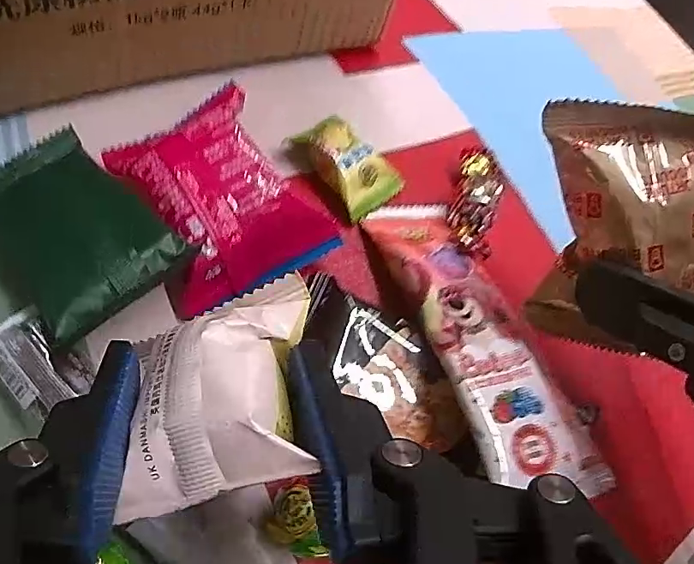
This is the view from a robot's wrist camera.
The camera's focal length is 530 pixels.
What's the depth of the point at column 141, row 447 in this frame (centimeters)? Approx. 9.0 centimetres.
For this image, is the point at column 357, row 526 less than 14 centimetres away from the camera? Yes.
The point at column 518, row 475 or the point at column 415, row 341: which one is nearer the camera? The point at column 518, row 475.
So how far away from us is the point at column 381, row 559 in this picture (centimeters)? Approx. 7.0 centimetres.
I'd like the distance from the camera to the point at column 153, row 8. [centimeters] Approx. 16.6 centimetres.
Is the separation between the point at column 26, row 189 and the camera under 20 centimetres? Yes.
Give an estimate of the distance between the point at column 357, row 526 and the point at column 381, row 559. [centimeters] Approx. 0.7 centimetres.
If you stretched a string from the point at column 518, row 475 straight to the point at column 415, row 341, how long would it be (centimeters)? Approx. 5.4 centimetres.
